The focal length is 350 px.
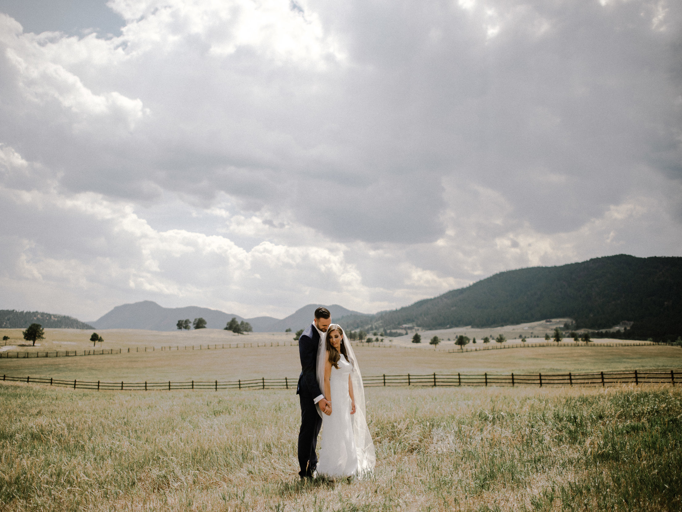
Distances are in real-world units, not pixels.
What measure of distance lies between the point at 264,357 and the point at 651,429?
6304cm

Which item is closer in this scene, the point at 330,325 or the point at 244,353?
the point at 330,325

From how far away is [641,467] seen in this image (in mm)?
4939

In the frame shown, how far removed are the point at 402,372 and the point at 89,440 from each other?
43968mm

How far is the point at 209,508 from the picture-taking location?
4.10 m

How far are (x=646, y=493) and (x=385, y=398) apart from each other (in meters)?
10.8

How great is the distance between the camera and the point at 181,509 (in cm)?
417

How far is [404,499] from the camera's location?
4.34 m

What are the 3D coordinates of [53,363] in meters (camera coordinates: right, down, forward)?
(-47.65, 17.98, 56.12)

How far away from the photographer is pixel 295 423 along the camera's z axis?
878 cm

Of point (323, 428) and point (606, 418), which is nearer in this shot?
point (323, 428)

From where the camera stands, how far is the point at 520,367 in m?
56.6

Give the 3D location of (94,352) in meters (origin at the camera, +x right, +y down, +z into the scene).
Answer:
(-53.30, 21.12, 73.54)

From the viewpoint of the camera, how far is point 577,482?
15.4ft

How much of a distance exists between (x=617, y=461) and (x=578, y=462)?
1.66 feet

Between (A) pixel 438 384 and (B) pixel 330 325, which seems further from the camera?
(A) pixel 438 384

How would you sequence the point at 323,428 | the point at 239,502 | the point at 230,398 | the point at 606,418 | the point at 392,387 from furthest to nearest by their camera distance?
the point at 392,387
the point at 230,398
the point at 606,418
the point at 323,428
the point at 239,502

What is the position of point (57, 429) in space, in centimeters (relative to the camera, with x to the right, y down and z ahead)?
(-719, 443, 857)

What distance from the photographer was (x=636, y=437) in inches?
248

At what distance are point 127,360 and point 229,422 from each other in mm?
63182

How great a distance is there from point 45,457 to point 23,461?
1.22 feet

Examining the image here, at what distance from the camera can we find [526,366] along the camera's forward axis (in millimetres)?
58794

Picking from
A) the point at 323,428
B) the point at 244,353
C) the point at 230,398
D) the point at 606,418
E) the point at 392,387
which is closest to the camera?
the point at 323,428
